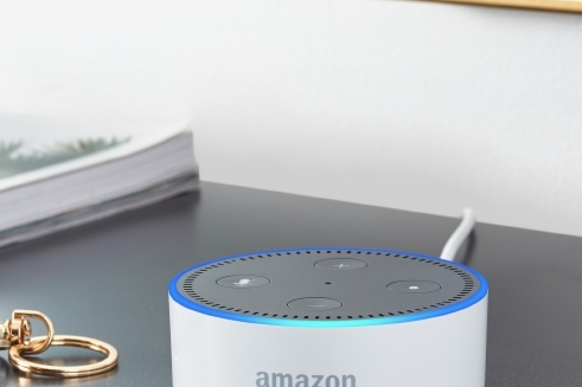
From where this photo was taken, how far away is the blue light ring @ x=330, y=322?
21.2in.
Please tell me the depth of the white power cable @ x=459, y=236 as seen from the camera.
28.7in.
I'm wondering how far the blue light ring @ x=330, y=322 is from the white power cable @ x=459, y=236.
7.9in.
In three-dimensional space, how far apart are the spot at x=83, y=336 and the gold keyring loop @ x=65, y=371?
1.3in.
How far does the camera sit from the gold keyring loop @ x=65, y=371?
23.9in.
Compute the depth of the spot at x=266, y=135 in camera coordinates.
34.5in.
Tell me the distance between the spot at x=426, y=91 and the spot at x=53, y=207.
6.1in.
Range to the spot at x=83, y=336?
25.1in.
